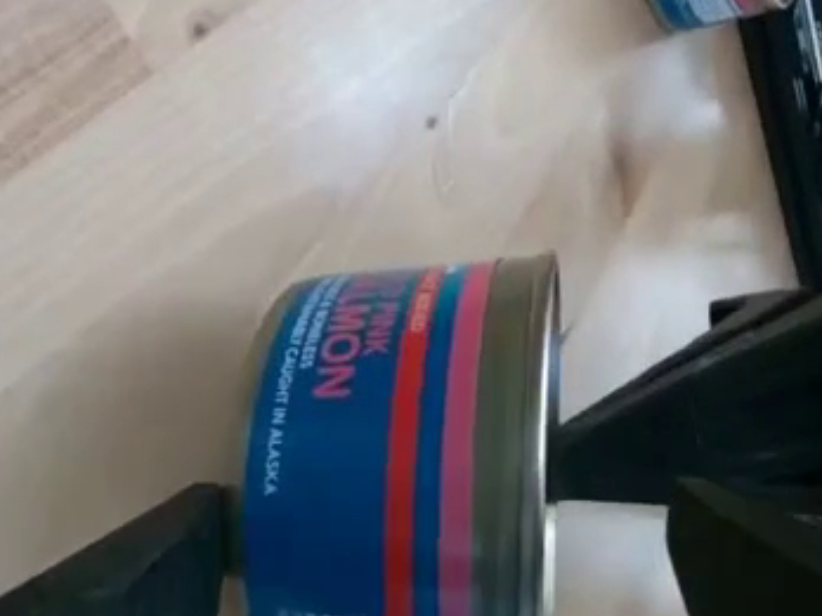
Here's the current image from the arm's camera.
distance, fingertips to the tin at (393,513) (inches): 0.5
